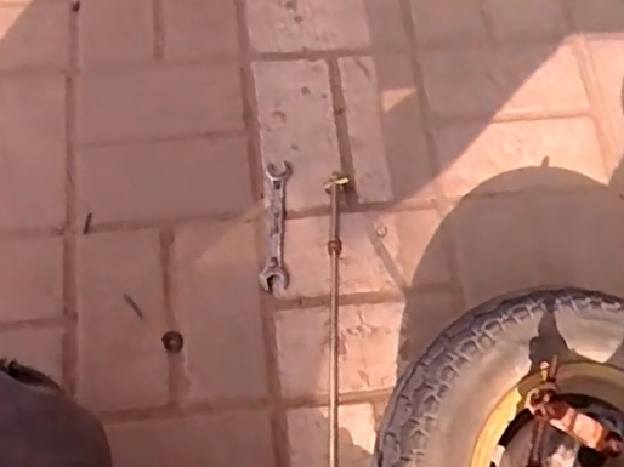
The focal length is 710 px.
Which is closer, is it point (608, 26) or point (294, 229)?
point (294, 229)

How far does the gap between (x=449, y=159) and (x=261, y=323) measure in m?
0.266

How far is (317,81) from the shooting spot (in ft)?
2.512

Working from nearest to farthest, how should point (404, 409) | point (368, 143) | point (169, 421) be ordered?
point (404, 409), point (169, 421), point (368, 143)

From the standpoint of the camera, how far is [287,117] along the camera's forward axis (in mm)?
753

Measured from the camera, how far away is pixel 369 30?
774 mm

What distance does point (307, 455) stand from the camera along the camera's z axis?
669 mm

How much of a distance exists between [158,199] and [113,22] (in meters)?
0.189

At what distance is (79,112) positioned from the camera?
28.45 inches

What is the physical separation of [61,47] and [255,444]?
0.452 meters

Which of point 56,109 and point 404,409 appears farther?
point 56,109

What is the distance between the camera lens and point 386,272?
724 mm

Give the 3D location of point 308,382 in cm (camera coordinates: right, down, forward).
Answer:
(-0.3, 14.3, 68.5)

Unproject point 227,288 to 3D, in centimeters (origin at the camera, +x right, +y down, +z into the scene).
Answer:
(-8.4, 5.4, 70.3)

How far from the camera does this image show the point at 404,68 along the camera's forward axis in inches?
30.66

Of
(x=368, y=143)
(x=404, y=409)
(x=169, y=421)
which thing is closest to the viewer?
(x=404, y=409)

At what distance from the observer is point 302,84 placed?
763mm

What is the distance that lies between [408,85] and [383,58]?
0.040 m

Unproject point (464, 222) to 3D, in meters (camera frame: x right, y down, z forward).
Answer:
(0.157, -0.011, 0.744)

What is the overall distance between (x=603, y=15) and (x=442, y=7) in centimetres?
18.4

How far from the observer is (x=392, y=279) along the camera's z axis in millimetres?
722

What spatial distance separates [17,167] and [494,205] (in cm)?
49.7
